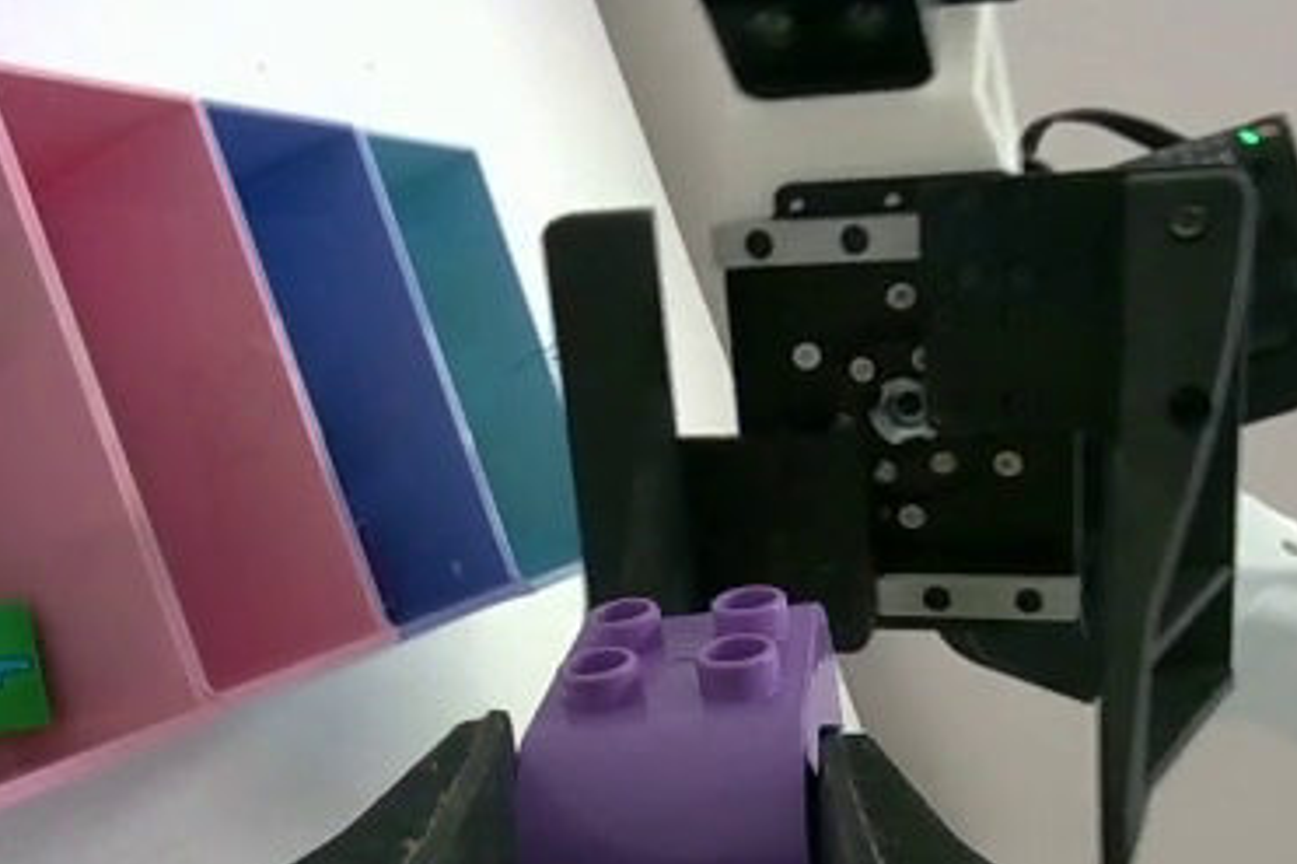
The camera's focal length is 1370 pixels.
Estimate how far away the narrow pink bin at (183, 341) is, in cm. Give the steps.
True span ~ 17.0 cm
Edges: (88, 84), (307, 670)
Span in pixels = sqrt((307 - 88)**2 + (670 - 84)**2) = 626 px
Distance = focal length * true span / span in pixels = 1370 * 17.0 / 626 = 37.2 cm
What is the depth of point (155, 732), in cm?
31.1
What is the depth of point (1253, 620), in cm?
39.2
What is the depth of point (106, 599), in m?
0.335
